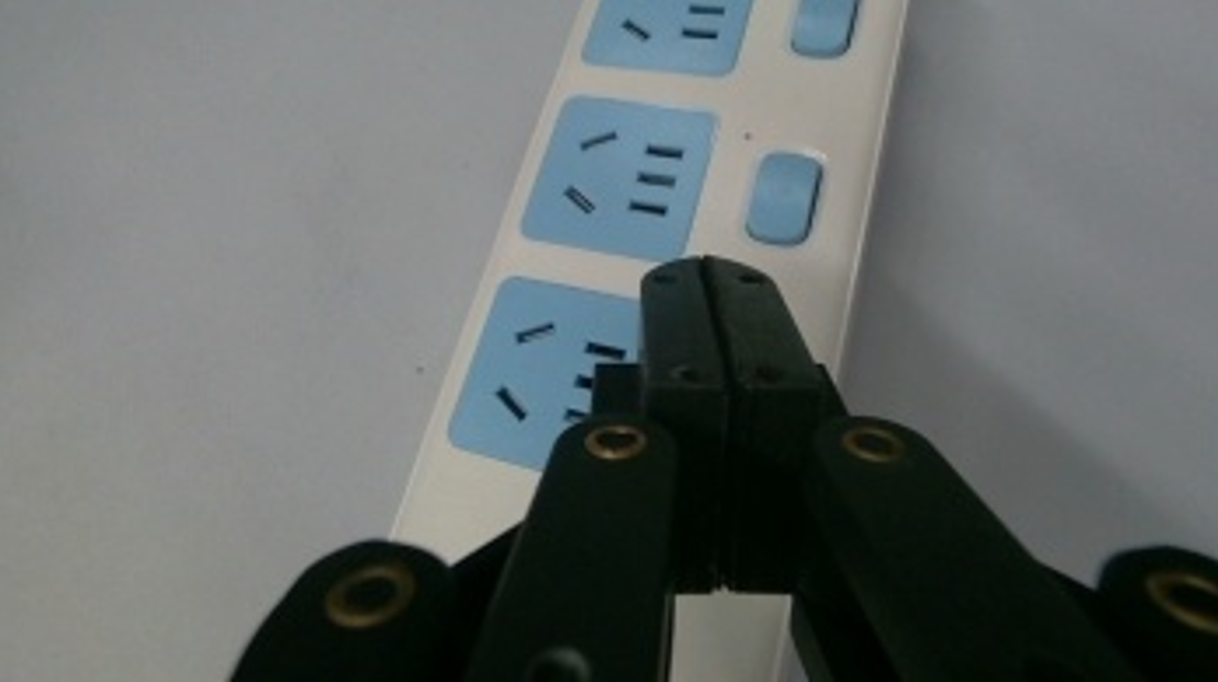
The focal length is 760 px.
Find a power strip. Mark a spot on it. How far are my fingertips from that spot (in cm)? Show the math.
Where the fingertips would meet: at (681, 320), depth ≈ 11.2 cm
Power strip: at (701, 152), depth ≈ 14.5 cm
Forward = object depth − fingertip depth = 14.5 − 11.2 = 3.3 cm
Right of the fingertips ≈ 0.7 cm
Down from the fingertips ≈ -3.0 cm
Straight-line distance = √(forward² + right² + down²) = √(3.3² + 0.7² + (-3.0)²) = 4.5 cm
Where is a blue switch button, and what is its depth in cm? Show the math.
Location: (785, 190)
Edge pixels: (755, 194), (814, 204)
Apparent size = √((814 − 755)² + (204 − 194)²) = 60 px
True size ≈ 1.1 cm
Depth = focal length × true size / apparent size = 760 × 1.1 / 60 = 13.9 cm
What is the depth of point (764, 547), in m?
0.079
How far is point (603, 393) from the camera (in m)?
0.089
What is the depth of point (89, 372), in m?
0.200
